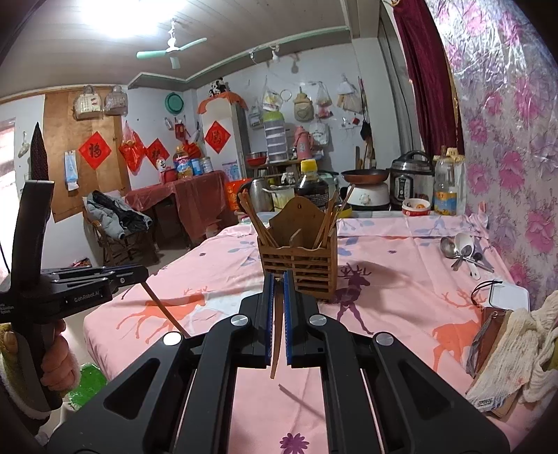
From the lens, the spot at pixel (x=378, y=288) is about 39 centimetres away.
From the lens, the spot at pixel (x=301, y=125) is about 244 centimetres away.
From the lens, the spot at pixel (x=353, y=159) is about 240 centimetres away.
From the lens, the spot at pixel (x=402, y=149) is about 196 centimetres away.
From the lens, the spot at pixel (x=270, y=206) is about 123 centimetres away.
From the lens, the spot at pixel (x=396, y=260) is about 47 centimetres away.
